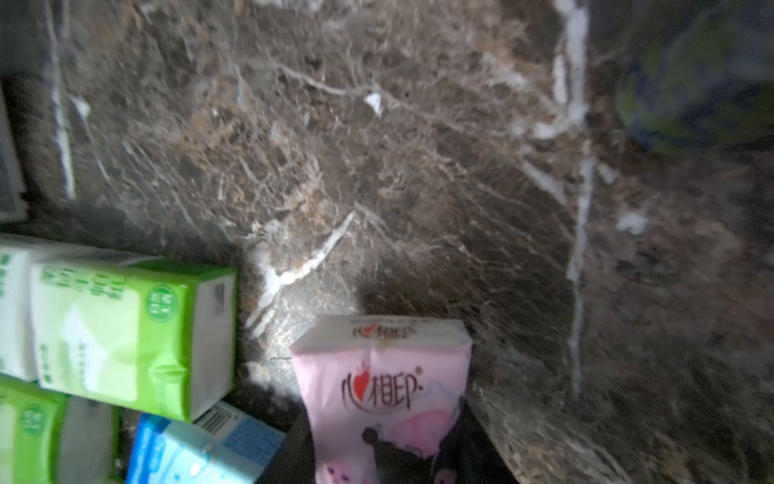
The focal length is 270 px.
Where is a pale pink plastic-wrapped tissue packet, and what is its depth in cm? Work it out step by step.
Pixel: (381, 377)
Edge pixels: (302, 399), (460, 399)
Apparent span = 460 - 302 = 158 px
True span ≈ 4.0 cm
Depth = focal length * true span / apparent span = 270 * 4.0 / 158 = 6.8 cm
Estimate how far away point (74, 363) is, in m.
0.104
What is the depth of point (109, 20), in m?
0.121
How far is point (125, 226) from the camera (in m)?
0.129
